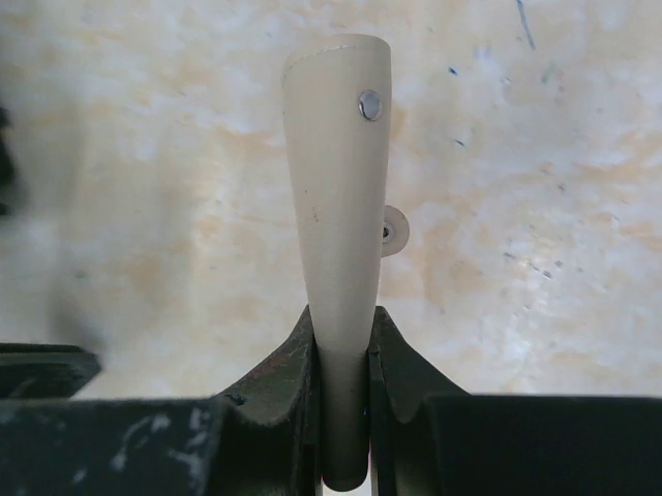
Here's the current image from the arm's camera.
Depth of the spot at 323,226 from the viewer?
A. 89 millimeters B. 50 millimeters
A
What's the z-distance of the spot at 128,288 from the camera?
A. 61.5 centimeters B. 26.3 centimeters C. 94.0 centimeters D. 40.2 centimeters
B
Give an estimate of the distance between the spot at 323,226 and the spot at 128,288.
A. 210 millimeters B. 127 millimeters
A
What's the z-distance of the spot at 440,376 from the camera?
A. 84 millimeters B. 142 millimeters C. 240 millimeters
A
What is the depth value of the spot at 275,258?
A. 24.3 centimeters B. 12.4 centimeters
A
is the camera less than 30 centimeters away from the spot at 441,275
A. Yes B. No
A
